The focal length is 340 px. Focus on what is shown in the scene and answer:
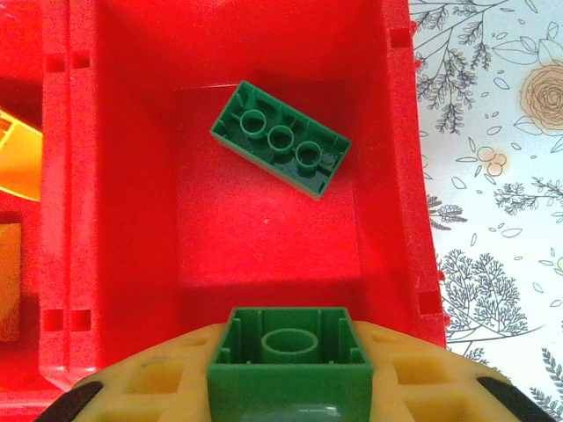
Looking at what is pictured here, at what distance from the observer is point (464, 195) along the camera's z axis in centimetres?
18.9

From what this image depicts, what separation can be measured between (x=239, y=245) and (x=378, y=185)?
3.31 inches

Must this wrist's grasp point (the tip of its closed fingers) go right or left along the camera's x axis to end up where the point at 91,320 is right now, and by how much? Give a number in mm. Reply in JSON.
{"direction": "left", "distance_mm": 63}

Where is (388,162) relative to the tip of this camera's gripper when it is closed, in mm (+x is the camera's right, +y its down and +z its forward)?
(36, -53, 29)

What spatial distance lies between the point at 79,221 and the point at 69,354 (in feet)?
0.141

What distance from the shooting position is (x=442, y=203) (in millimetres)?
189

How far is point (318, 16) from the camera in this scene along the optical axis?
0.447ft

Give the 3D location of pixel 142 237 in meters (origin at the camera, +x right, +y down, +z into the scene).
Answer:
(-0.060, 0.011, 0.145)

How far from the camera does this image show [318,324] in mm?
91

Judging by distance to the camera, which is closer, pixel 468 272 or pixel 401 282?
pixel 401 282

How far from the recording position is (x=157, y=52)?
0.154 m

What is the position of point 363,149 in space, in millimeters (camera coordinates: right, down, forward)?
(37, -28, 157)

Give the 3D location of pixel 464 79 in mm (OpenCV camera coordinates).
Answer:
(103, -75, 195)

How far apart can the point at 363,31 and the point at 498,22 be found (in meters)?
0.117

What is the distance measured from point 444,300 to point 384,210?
8.7 centimetres

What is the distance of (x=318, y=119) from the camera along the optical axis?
0.624 ft

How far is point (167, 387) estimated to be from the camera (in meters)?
0.069

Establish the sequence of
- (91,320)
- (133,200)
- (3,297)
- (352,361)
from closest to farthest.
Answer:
(352,361) → (91,320) → (133,200) → (3,297)

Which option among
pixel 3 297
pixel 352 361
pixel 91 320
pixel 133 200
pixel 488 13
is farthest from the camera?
pixel 488 13

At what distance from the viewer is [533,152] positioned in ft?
0.622

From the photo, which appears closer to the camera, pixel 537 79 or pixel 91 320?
pixel 91 320

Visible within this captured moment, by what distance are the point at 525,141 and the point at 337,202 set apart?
112 millimetres

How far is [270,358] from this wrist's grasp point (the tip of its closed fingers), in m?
0.015

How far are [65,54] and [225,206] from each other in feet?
0.320

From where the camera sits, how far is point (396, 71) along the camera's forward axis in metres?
0.115

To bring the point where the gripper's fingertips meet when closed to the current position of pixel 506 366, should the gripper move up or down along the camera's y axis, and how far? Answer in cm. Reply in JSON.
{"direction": "down", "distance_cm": 4.7}

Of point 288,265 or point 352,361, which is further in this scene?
point 288,265
